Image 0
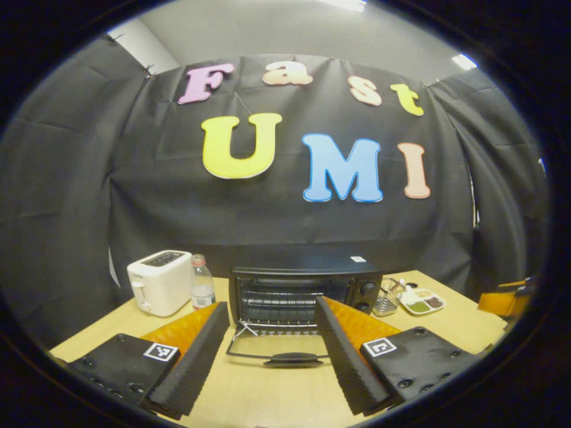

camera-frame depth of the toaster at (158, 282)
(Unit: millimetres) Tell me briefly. It's about 377 mm away.
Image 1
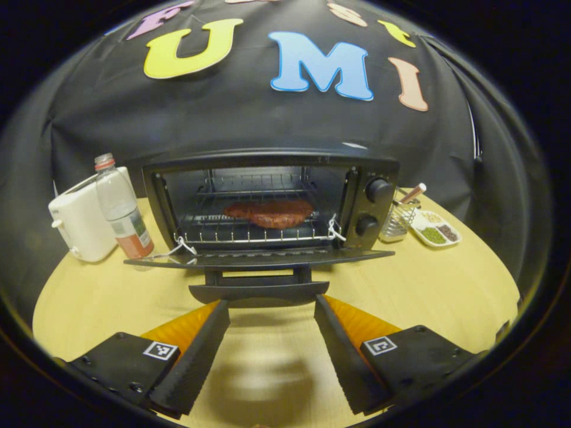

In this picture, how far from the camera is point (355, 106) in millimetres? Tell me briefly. It's 525 mm away.
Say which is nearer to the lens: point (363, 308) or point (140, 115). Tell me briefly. I'd say point (363, 308).
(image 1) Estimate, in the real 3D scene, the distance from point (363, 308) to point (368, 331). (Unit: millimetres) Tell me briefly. That's roughly 161 mm.
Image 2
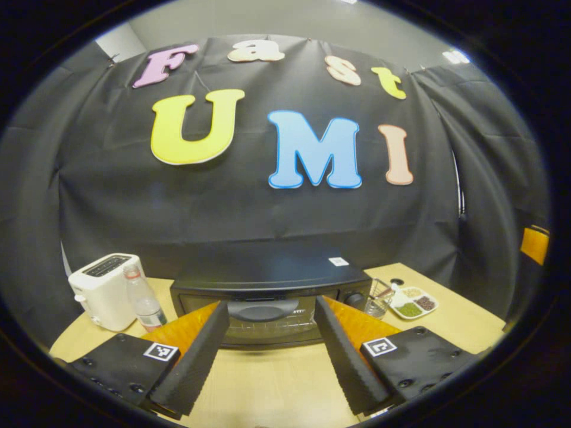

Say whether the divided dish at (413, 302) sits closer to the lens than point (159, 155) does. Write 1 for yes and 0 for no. 1
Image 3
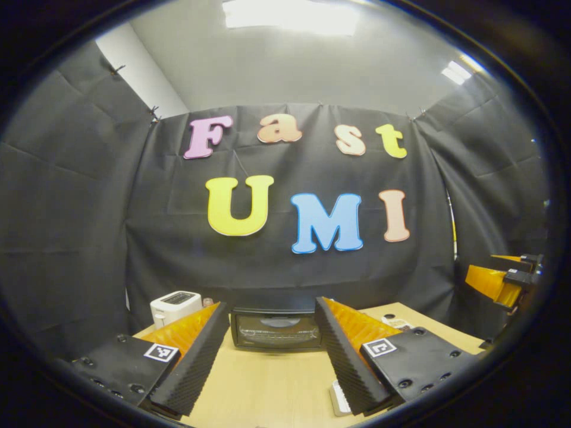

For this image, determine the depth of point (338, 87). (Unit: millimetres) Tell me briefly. It's about 1482 mm away.
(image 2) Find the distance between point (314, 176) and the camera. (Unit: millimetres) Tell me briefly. About 643 mm from the camera.
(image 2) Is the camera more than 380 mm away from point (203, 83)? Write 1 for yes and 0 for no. 1
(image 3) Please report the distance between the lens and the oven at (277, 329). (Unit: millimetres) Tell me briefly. Roughly 364 mm.
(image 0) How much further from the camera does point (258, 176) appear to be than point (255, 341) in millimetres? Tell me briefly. Point (258, 176) is 374 mm farther back.
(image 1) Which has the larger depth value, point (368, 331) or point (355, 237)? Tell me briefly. Farther: point (355, 237)
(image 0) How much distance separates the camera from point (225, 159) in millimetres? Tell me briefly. It's roughly 719 mm from the lens.
